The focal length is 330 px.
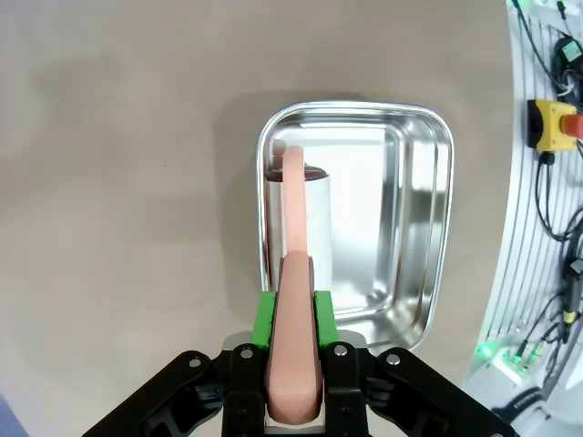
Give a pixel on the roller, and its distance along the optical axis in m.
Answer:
(321, 223), 0.198 m

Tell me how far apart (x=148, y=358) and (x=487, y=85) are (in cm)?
39.6

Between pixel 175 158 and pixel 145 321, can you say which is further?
pixel 145 321

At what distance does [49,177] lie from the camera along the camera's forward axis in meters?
0.209

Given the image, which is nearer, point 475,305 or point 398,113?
point 398,113

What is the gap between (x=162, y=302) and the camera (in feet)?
0.831

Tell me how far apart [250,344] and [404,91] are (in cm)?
21.9

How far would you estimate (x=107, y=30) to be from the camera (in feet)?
0.613

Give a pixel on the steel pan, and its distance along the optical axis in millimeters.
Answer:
(429, 228), 226 millimeters

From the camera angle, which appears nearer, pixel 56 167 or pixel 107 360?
pixel 56 167

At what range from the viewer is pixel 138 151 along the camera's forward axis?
0.218 metres

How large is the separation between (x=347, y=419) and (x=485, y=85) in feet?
0.954

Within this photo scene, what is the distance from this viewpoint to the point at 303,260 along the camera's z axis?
0.519 ft

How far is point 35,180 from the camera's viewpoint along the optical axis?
207 millimetres

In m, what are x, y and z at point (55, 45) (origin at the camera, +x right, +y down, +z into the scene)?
(-0.180, -0.137, 0.180)

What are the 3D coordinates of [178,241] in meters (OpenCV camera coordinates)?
(-0.085, 0.014, 0.241)

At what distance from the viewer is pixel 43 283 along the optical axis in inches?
9.07

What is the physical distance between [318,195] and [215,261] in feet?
0.339

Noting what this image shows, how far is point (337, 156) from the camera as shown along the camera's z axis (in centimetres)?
24.0
